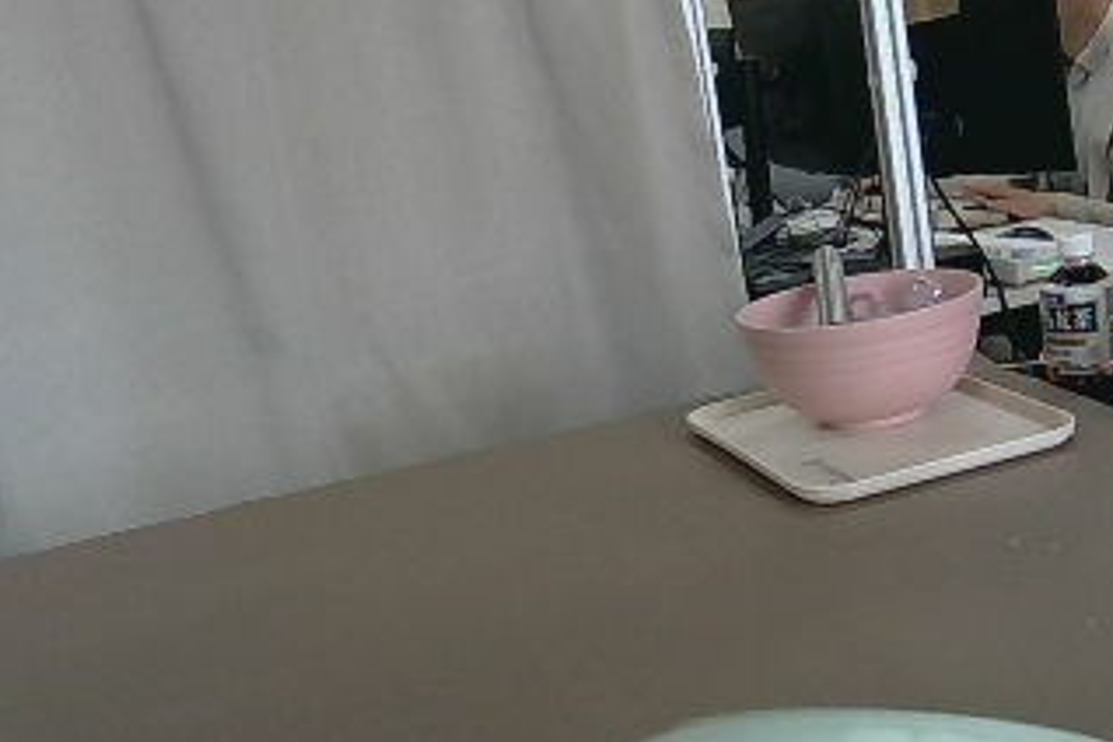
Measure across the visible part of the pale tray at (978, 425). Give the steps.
Physical span: about 25.7 cm
Edges: (728, 453), (1074, 425)
Span in pixels = sqrt((1074 - 728)^2 + (453 - 425)^2) = 347 px
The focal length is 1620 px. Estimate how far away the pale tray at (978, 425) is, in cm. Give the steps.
Distance = focal length * physical span / span in pixels = 1620 * 25.7 / 347 = 120.0 cm
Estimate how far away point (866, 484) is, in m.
1.11
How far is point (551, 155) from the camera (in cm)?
196.3
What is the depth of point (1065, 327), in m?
1.32
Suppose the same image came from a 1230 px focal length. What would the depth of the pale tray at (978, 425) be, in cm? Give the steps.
Distance = focal length * physical span / span in pixels = 1230 * 25.7 / 347 = 91.1 cm
